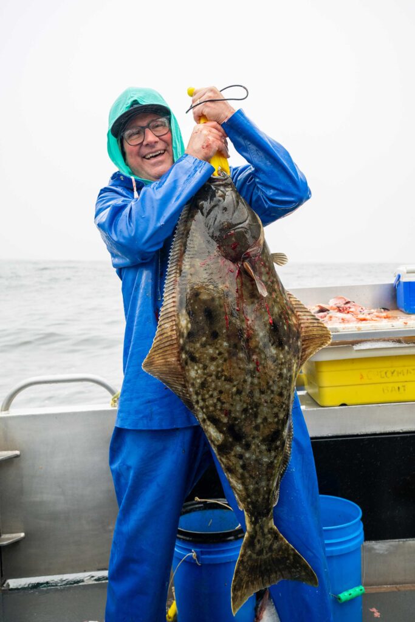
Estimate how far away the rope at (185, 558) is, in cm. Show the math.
Edge pixels: (196, 553), (169, 586)
True span ≈ 20.4 cm
Span in pixels = √((196 - 169)² + (586 - 553)²) = 43 px
Focal length ≈ 540 px
Distance from the camera = focal length × true span / span in pixels = 540 × 20.4 / 43 = 256.2 cm
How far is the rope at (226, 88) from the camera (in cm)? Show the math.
Edge pixels: (186, 110), (248, 96)
True span ≈ 22.4 cm
Span in pixels = √((248 - 186)² + (110 - 96)²) = 64 px
Distance from the camera = focal length × true span / span in pixels = 540 × 22.4 / 64 = 189.0 cm
